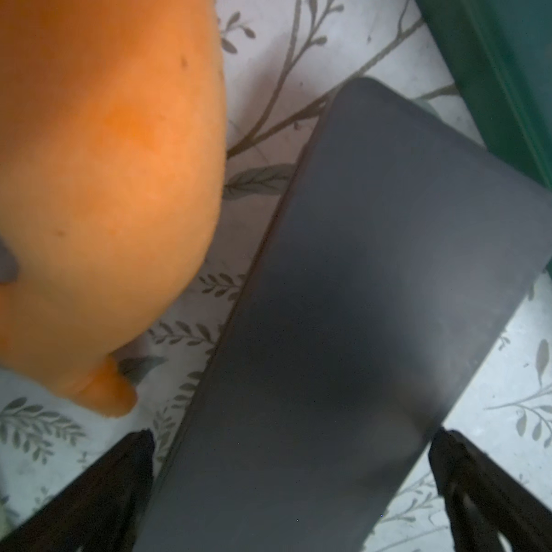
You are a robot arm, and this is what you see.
The gripper needs to line up with the black pencil case at 359,286; what side-to-side move does that take?

1.4 cm right

How far does the camera sit from the black pencil case at 359,286?
A. 4.4 cm
B. 2.4 cm
C. 1.4 cm
D. 7.8 cm

D.

Seen from my wrist camera, is the black pencil case at 359,286 above or below my line, and how far?
A. 5.0 cm up
B. 5.0 cm down

A.

